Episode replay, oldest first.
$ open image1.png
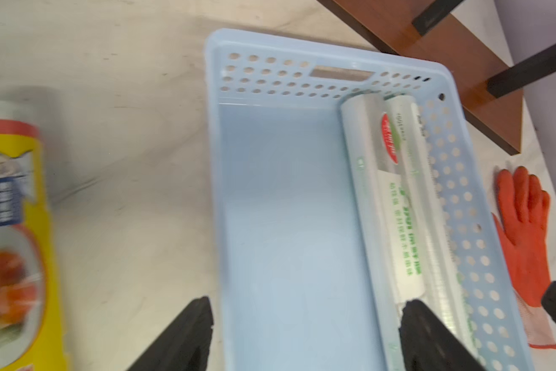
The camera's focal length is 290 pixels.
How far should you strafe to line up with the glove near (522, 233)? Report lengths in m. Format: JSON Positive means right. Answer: {"right_m": 0.304}
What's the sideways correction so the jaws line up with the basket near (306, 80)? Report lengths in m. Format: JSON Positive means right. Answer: {"right_m": -0.005}
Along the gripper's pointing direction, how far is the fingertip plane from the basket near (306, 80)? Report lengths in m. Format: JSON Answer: {"result_m": 0.197}
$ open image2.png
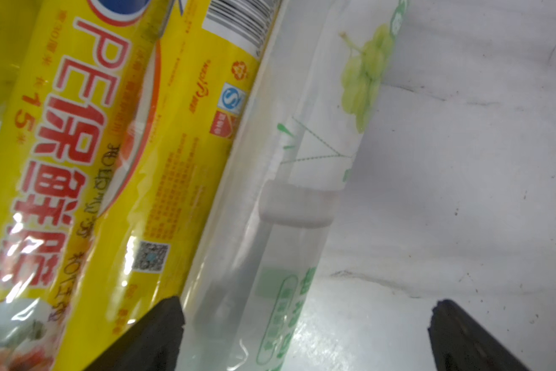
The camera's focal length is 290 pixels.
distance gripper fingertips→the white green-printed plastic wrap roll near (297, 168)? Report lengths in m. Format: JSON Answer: {"result_m": 0.046}
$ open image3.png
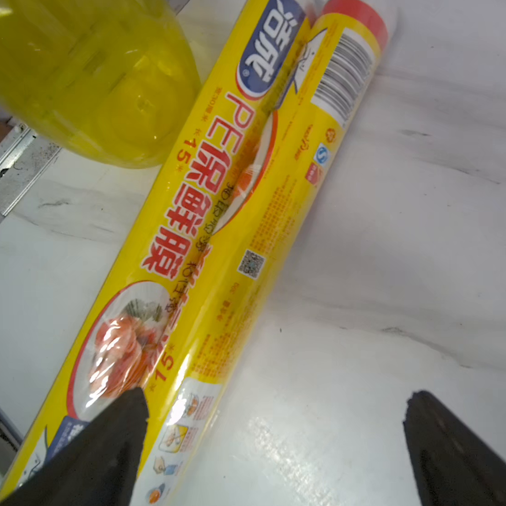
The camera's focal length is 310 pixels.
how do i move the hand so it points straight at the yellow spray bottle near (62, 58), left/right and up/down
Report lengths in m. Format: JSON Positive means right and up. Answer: {"right_m": -0.084, "up_m": 0.091}
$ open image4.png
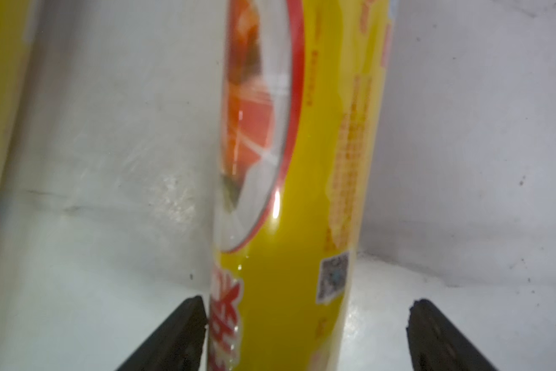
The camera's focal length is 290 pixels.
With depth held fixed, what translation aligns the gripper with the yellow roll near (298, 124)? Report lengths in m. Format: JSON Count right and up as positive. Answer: {"right_m": -0.003, "up_m": 0.066}
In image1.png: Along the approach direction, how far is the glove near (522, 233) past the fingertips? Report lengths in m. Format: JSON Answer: {"result_m": 0.254}
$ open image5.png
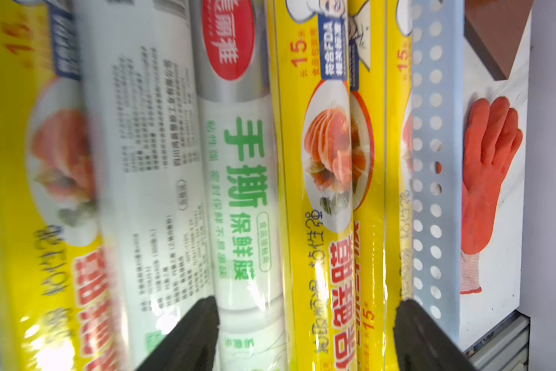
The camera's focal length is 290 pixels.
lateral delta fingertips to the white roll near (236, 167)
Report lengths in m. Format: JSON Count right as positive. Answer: {"right_m": -0.039}
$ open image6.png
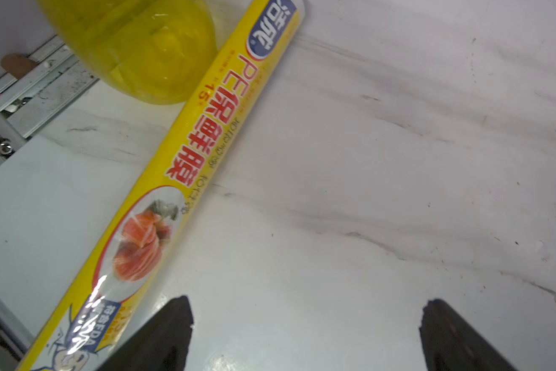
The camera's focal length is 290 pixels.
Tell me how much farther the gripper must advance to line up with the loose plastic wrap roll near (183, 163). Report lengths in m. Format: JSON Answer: {"result_m": 0.097}
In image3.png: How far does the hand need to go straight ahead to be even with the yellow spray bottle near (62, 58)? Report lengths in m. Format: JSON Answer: {"result_m": 0.071}
